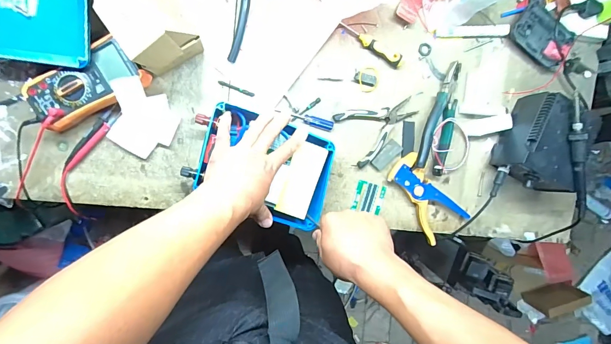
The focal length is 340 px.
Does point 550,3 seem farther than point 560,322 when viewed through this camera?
No

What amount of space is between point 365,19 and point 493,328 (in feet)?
1.68

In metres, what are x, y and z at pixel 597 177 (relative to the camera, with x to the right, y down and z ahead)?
(1.277, 0.023, 1.467)

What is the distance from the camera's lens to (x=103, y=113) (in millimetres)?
537

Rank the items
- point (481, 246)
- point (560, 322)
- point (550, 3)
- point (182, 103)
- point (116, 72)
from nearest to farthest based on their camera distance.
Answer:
point (116, 72), point (182, 103), point (550, 3), point (481, 246), point (560, 322)

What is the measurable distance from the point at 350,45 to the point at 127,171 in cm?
44.1

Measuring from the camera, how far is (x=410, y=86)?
1.984ft

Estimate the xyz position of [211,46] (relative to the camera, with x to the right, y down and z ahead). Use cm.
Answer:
(-15.9, -21.2, 56.5)

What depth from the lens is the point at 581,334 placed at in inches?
60.97

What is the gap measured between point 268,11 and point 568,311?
5.980 feet

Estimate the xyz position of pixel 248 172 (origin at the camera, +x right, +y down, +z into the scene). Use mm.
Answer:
(-74, 1, 431)

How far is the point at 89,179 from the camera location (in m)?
0.56

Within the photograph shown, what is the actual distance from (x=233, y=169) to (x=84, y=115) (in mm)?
278

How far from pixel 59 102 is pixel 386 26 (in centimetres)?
54.3

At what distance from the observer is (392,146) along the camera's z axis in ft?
1.99

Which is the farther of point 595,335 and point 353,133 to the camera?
point 595,335

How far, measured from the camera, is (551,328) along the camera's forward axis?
1.53 m

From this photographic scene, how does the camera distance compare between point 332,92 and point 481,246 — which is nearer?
point 332,92

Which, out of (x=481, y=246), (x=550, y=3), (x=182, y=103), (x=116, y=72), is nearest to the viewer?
(x=116, y=72)

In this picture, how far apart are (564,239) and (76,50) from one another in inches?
35.76

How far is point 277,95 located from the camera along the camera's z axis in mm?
580

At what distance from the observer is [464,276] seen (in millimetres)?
1038

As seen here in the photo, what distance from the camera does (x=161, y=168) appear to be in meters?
0.57
